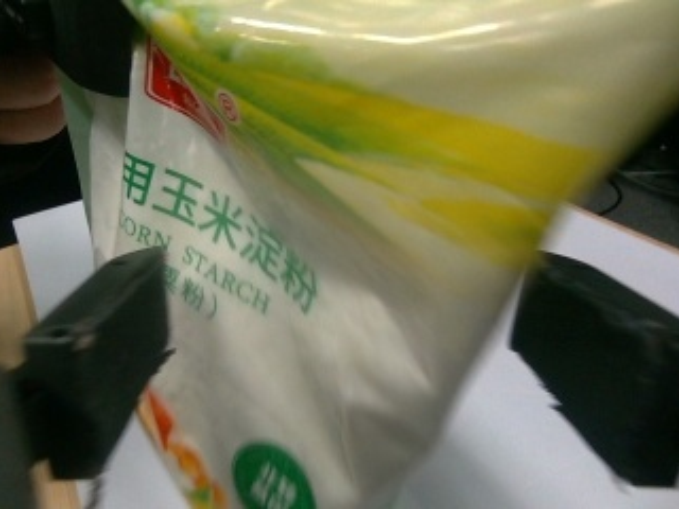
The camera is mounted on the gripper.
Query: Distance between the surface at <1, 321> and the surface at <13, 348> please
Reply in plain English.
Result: I get 1.8 in.
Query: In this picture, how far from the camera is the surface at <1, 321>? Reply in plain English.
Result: Roughly 15.3 in from the viewpoint.
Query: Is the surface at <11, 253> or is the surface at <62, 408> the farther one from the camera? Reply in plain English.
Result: It's the surface at <11, 253>.
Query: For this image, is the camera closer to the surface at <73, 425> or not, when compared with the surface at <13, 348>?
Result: Yes.
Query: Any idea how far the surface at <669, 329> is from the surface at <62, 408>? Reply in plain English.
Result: Straight line: 3.6 in.
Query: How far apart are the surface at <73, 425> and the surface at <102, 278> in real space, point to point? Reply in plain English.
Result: I get 1.0 in.
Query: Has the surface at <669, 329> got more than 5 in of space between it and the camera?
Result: No.
